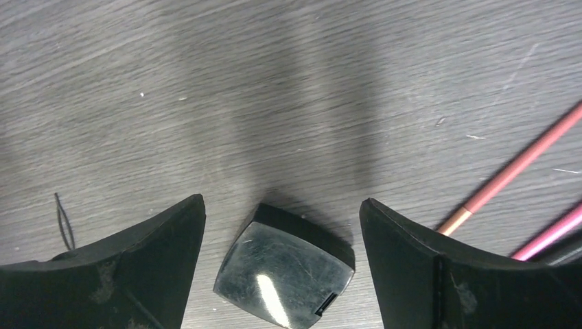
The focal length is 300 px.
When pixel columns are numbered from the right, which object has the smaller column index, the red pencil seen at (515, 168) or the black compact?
the red pencil

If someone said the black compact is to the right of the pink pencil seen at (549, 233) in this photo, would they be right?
no

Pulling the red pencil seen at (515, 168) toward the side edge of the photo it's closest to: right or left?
right

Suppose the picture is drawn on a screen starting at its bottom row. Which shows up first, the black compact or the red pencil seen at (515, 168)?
the black compact

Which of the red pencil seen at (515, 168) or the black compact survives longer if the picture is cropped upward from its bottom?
the red pencil

